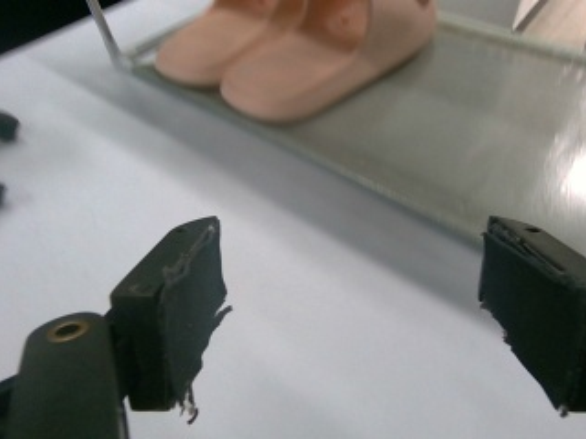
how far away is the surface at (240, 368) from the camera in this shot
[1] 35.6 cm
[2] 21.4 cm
[2]
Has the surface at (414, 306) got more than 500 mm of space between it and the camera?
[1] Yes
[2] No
[2]
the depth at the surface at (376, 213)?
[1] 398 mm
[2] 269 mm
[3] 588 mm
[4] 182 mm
[2]
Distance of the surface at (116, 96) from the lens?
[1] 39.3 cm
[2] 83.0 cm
[1]
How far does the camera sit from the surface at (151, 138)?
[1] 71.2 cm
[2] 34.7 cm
[2]
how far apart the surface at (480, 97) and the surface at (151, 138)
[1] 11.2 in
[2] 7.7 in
[1]
